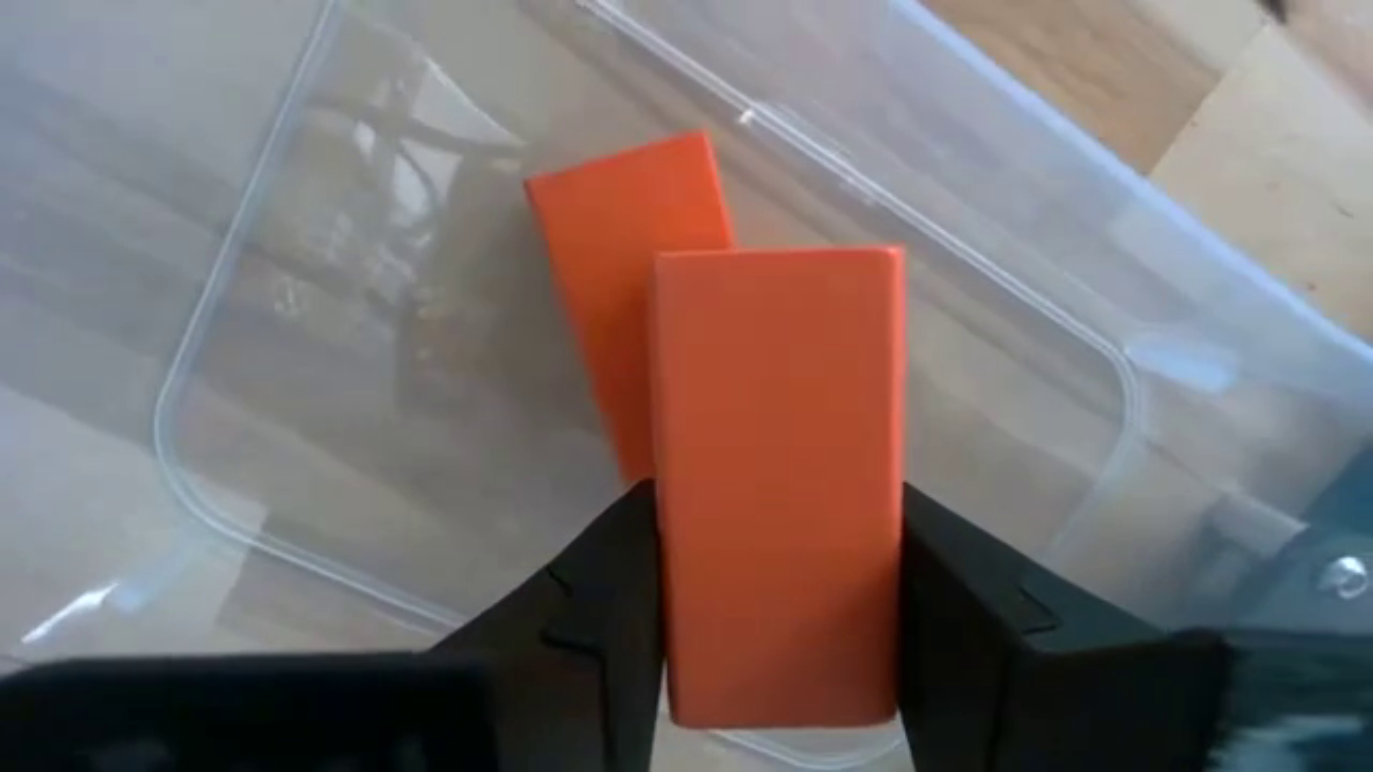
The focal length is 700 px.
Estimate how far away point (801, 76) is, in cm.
12.4
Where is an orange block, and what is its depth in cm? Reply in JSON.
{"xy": [779, 324], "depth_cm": 7.8}
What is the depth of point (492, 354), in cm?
13.4
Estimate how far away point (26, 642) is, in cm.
14.1
